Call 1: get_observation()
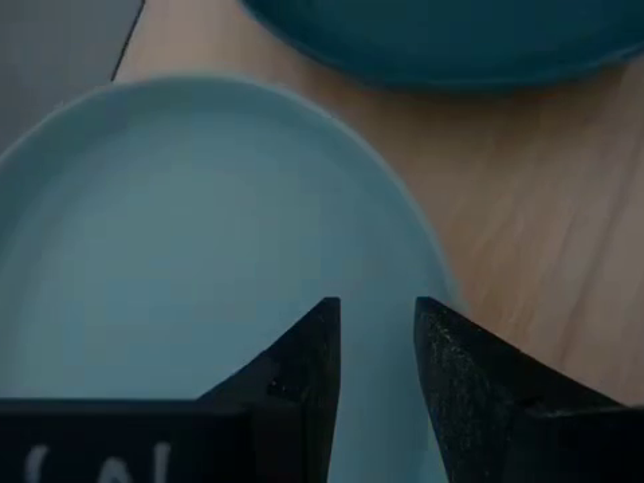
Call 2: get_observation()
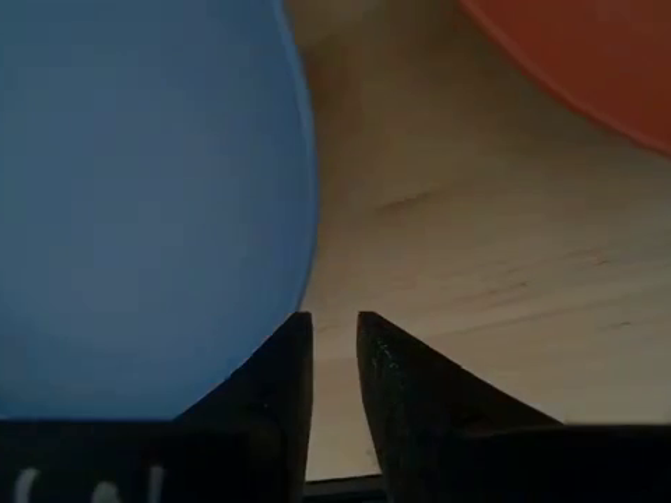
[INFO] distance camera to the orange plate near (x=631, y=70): 11 cm.
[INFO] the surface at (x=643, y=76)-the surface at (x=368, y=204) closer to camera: The surface at (x=643, y=76).
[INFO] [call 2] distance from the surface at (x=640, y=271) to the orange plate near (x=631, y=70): 6 cm.
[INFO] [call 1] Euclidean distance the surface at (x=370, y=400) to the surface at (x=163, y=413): 12 cm.
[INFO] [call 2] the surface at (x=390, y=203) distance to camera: 14 cm.
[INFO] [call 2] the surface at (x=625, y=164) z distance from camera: 12 cm.
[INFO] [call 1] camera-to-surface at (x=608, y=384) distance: 15 cm.
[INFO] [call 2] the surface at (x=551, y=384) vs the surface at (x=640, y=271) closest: The surface at (x=640, y=271).
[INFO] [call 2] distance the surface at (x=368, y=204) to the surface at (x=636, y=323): 9 cm.
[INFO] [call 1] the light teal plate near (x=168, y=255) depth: 18 cm.
